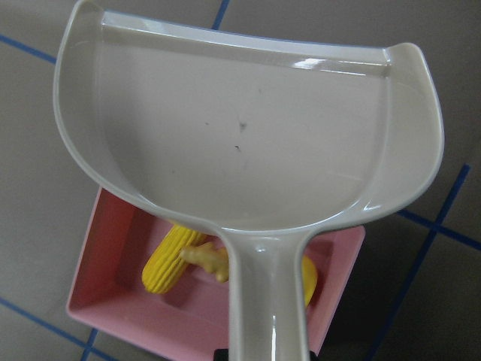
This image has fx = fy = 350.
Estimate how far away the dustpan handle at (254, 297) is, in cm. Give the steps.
Physical size ≈ 3.0 cm
Endpoints: (229, 299), (302, 296)
Size in the image = √((302 − 229)² + (299 − 296)²) = 73 px
Depth = focal length × physical size ÷ size in the image = 350 × 3.0 ÷ 73 = 14.4 cm
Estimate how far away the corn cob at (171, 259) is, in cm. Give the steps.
Physical size ≈ 5.1 cm
Endpoints: (155, 249), (185, 268)
Size in the image = √((185 − 155)² + (268 − 249)²) = 36 px
Depth = focal length × physical size ÷ size in the image = 350 × 5.1 ÷ 36 = 49.6 cm
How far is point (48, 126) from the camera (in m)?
0.550
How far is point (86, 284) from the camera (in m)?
0.496
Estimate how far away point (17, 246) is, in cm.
57.4
